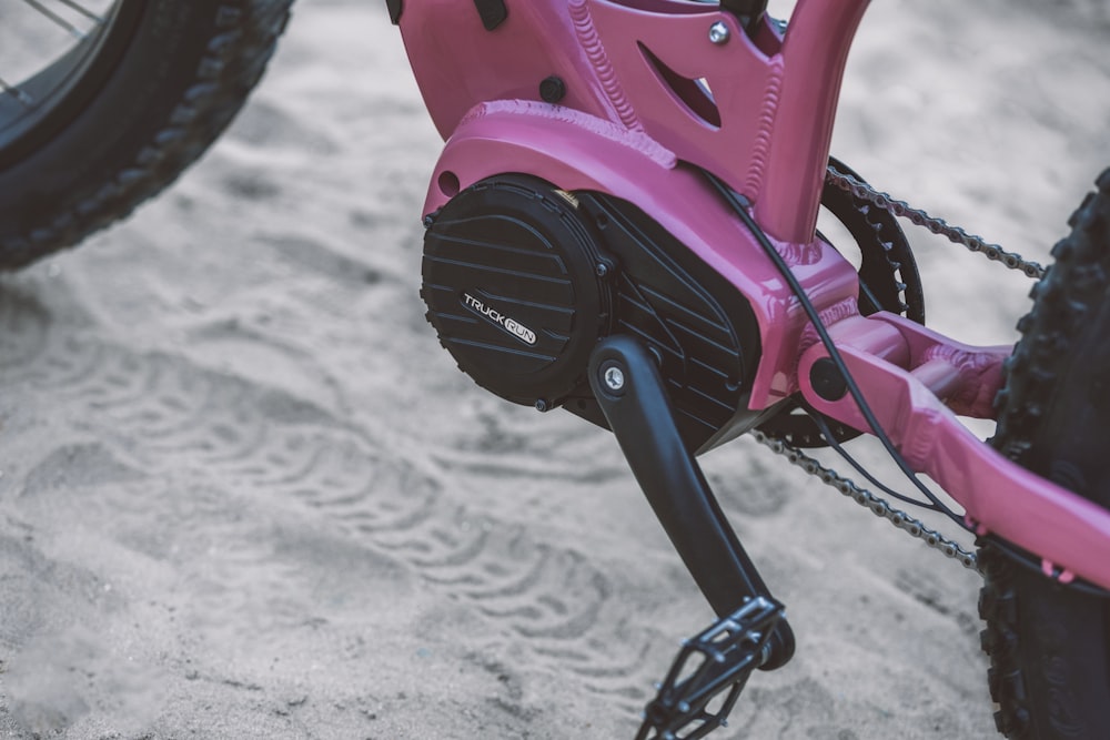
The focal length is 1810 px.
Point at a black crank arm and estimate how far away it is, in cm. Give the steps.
Pixel: (676, 482)
Endpoints: (603, 342), (776, 665)
Apparent span = √((776 - 603)² + (665 - 342)²) = 366 px
True span ≈ 18.4 cm
Distance = focal length · true span / apparent span = 1810 · 18.4 / 366 = 91.0 cm
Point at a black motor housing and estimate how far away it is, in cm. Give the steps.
Pixel: (584, 294)
Endpoints: (424, 241), (754, 371)
Apparent span = √((754 - 424)² + (371 - 241)²) = 355 px
True span ≈ 18.6 cm
Distance = focal length · true span / apparent span = 1810 · 18.6 / 355 = 94.8 cm
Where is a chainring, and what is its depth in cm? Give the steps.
Pixel: (875, 293)
Endpoints: (813, 446), (886, 211)
Apparent span = √((886 - 813)² + (446 - 211)²) = 246 px
True span ≈ 13.5 cm
Distance = focal length · true span / apparent span = 1810 · 13.5 / 246 = 99.3 cm
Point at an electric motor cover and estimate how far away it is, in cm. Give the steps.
Pixel: (516, 287)
Endpoints: (490, 179), (547, 407)
Apparent span = √((547 - 490)² + (407 - 179)²) = 235 px
True span ≈ 12.6 cm
Distance = focal length · true span / apparent span = 1810 · 12.6 / 235 = 97.0 cm
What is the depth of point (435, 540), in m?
1.192
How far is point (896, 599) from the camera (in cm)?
118.2
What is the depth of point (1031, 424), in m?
0.866
